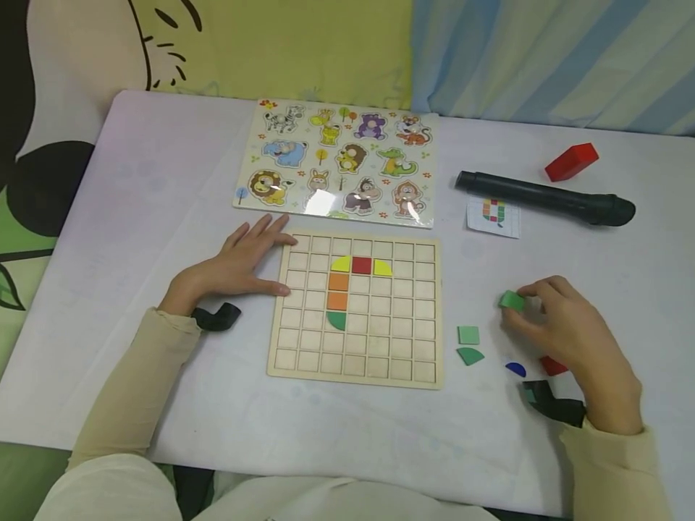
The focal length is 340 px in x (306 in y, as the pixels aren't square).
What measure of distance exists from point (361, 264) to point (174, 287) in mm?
242

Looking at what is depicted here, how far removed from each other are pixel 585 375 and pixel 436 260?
0.210m

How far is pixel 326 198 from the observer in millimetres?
501

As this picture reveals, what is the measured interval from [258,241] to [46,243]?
306 mm

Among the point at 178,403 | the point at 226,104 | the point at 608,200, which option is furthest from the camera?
the point at 226,104

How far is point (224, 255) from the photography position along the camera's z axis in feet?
1.391

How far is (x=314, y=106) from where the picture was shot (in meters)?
0.552

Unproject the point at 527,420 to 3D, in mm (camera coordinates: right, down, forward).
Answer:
(218, 217, 435)

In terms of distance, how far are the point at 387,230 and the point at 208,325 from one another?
28.1 centimetres

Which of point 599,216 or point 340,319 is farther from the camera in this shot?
point 599,216

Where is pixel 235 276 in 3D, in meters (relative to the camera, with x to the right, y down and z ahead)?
(-0.135, 0.021, 0.398)

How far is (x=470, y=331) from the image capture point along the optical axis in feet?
1.499

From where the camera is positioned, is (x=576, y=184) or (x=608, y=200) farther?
(x=576, y=184)

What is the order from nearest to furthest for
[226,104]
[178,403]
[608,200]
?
[178,403], [608,200], [226,104]

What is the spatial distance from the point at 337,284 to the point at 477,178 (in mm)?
266

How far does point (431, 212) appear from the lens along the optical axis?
1.674 feet

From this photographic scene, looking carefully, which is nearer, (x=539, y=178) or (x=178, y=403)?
(x=178, y=403)

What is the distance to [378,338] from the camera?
0.444 meters

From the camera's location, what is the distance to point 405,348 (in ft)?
1.451

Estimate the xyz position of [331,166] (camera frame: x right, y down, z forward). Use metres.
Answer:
(-0.025, -0.160, 0.521)

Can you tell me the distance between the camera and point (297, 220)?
1.600ft

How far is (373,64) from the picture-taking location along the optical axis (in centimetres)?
48.1

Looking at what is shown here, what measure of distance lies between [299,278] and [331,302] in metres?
0.057
